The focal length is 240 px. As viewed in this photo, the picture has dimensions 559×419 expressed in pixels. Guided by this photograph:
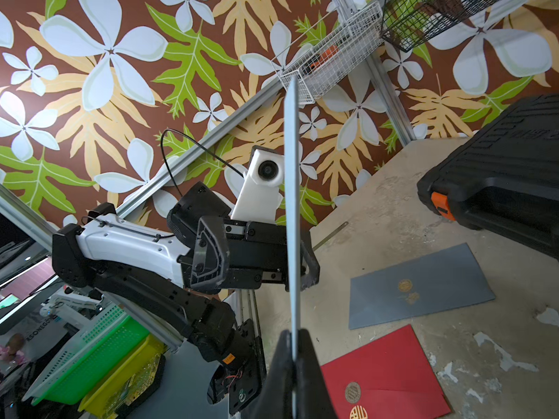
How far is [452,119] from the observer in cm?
64.1

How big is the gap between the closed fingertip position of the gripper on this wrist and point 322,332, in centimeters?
40.2

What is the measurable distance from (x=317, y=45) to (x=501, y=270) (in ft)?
2.010

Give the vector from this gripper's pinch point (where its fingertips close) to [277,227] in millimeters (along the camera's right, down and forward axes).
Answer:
(-7, -31, 175)

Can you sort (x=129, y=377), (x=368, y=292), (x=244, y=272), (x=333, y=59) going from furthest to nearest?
(x=129, y=377) > (x=333, y=59) > (x=368, y=292) > (x=244, y=272)

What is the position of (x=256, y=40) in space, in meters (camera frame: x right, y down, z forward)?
(-0.063, -0.443, 0.665)

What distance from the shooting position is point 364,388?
1.078ft

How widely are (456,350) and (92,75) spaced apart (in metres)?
0.898

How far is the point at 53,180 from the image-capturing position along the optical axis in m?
0.643

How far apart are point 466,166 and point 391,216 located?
193 millimetres

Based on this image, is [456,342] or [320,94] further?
[320,94]

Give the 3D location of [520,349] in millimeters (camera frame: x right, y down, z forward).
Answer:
(272, 147, 249)

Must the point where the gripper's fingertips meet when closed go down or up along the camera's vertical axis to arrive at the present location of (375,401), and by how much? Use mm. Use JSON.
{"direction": "down", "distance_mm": 188}

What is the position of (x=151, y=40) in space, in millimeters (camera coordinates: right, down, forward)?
(-324, -402, 617)

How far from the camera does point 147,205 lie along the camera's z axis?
70.5cm

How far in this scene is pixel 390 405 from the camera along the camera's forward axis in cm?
29.3

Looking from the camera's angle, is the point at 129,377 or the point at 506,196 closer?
the point at 506,196

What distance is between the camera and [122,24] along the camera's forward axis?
597 millimetres

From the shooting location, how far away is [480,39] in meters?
0.465

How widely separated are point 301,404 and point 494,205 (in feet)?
1.474

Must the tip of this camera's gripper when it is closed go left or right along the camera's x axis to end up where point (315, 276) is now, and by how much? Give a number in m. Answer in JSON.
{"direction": "right", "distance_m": 0.026}

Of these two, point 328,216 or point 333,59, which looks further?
point 328,216

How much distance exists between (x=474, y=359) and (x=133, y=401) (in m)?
0.805

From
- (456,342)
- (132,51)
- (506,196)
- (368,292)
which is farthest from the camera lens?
(132,51)

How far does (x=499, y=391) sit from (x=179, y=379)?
69.7 centimetres

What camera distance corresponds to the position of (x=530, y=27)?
0.389 metres

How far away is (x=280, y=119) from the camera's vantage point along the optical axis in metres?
0.734
